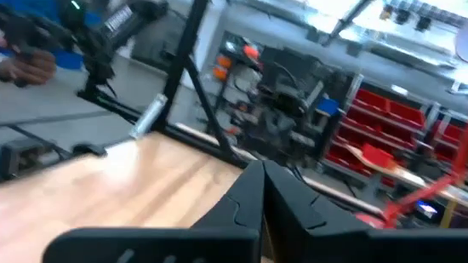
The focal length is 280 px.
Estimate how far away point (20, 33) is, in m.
0.62
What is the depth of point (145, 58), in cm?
477.1
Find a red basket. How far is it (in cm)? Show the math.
Location: (408, 115)
Opposite edges: (389, 110), (424, 121)
Size in pixels = √((424 - 389)² + (121 - 110)²) = 37 px
Actual size ≈ 49.8 cm
Depth = focal length · actual size / size in pixels = 280 · 49.8 / 37 = 376.9 cm
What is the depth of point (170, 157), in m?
0.66
